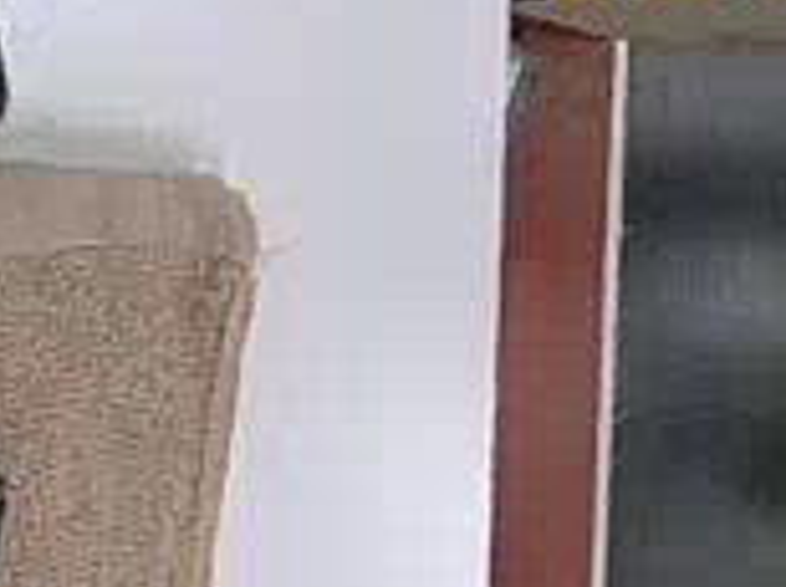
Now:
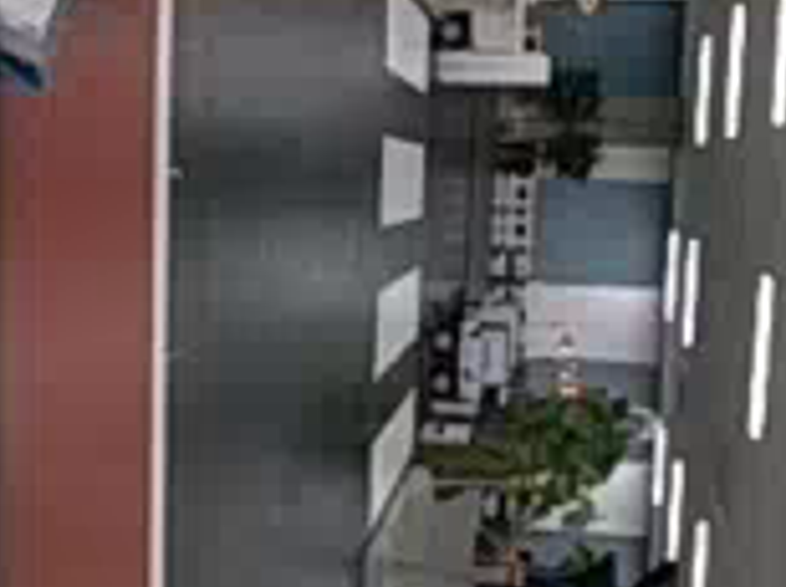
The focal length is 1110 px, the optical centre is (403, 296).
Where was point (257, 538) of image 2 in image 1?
out of view
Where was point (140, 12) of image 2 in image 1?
[596, 73]
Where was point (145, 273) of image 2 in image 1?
[593, 333]
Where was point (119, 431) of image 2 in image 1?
[563, 494]
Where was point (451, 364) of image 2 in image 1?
out of view
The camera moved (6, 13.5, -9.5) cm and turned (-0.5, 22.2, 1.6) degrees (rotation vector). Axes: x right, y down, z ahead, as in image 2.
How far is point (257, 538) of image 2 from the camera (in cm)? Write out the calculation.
Same point in image 1: out of view, so can't triangulate
Depth by eye ≈ 423.7 cm
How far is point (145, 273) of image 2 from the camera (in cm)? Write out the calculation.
Same point in image 1: (593, 333)
Lens distortion: small
Without the rotation = (593, 333) rotated by (0.5, -22.2, -1.6) degrees = (158, 324)
Shift in y = 324 − 273 = 51 px
Pixels from centre = 324 − 296 = 28 px
Depth = (focal length × move down − pixels from centre × move ahead) ÷ shift = (1110 × 13.5 − 28 × (-9.5)) ÷ 51 = (14985 − (-266)) ÷ 51 = 15251 ÷ 51 = 299.0 cm
